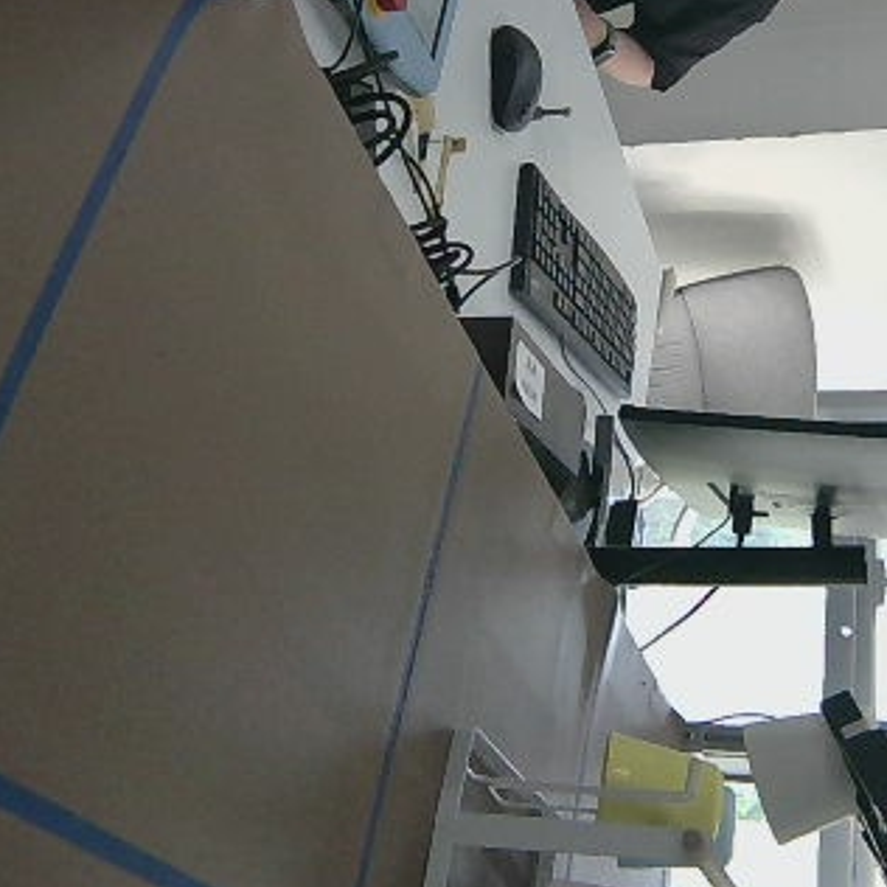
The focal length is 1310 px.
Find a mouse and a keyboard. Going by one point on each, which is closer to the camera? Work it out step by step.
Mouse: pixel (515, 68), depth ≈ 127.9 cm
Keyboard: pixel (565, 279), depth ≈ 143.6 cm
Depths: 127.9 < 143.6
Closer: mouse
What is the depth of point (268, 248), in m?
0.661
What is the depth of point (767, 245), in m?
2.790
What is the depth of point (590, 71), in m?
1.634
